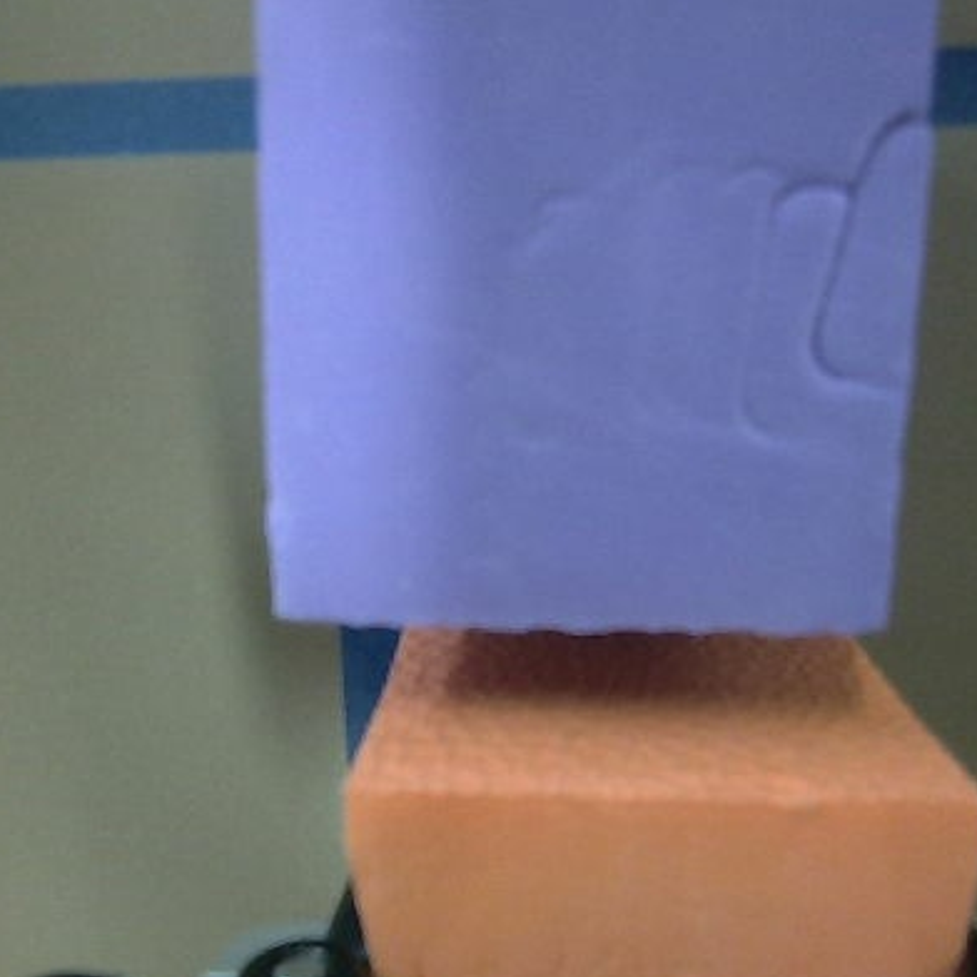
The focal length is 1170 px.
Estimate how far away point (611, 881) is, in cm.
10.1
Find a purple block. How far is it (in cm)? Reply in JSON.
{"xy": [591, 302], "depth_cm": 9.8}
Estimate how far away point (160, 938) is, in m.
0.184
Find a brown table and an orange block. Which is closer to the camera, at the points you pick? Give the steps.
Brown table: pixel (6, 601), depth: about 17.5 cm
Orange block: pixel (666, 938), depth: about 10.3 cm
Comparison: 10.3 < 17.5
Answer: orange block
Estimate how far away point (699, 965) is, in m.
0.103
